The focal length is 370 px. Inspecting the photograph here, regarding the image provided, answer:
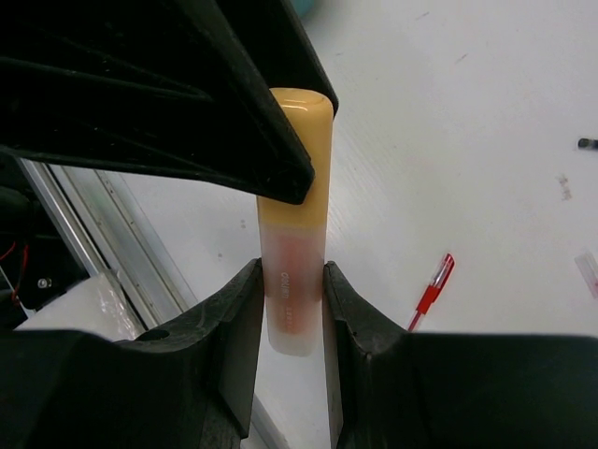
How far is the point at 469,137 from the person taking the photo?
38.8cm

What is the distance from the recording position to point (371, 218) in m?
0.382

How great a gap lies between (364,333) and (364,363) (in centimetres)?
3.6

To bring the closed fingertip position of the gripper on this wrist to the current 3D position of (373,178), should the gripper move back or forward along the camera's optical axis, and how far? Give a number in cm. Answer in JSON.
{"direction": "forward", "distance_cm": 23.7}

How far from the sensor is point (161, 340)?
0.070m

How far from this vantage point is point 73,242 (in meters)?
0.385

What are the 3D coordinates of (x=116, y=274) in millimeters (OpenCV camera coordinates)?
(-203, 56, 388)

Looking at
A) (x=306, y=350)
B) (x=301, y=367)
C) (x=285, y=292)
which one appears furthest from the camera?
(x=301, y=367)

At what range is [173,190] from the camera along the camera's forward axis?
0.390 m

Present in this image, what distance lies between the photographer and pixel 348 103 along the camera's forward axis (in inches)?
15.54

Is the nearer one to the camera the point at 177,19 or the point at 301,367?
the point at 177,19

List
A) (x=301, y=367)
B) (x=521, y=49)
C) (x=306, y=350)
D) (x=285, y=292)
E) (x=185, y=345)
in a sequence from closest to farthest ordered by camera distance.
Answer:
(x=185, y=345), (x=285, y=292), (x=306, y=350), (x=301, y=367), (x=521, y=49)

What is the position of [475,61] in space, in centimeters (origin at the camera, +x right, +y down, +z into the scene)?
(18.3, -17.5, 39.6)

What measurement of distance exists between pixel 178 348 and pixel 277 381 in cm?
33.6

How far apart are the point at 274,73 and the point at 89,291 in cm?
35.5

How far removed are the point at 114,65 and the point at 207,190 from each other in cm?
31.6

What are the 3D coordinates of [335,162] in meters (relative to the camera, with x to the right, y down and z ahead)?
(0.030, -0.063, 0.389)

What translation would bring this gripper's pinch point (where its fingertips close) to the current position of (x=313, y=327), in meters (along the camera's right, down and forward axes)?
(0.008, 0.026, 0.006)

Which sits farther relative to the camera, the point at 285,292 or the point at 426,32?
the point at 426,32

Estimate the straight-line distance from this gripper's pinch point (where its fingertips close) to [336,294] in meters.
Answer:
0.047

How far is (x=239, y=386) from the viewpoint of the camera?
9.3cm

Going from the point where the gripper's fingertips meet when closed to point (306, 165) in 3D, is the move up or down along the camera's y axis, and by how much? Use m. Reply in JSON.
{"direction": "up", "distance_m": 0.034}

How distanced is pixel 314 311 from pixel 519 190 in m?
0.327

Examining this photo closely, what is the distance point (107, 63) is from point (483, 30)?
0.436 meters

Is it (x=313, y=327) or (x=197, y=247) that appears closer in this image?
(x=313, y=327)

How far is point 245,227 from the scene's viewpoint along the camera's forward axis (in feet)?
1.261

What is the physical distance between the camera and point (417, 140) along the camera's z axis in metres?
0.389
